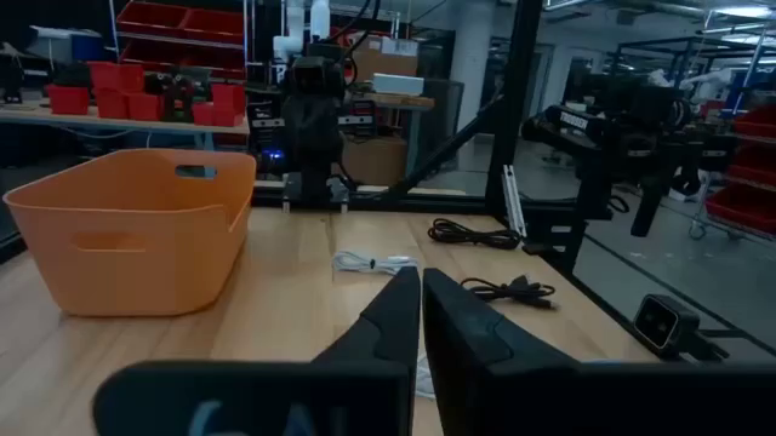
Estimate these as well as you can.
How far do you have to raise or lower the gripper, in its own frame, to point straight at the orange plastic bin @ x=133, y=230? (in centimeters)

7.1 cm down

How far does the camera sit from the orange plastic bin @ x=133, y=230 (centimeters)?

34.7 cm

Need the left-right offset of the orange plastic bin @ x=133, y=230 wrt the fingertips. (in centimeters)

24.0 cm to the left

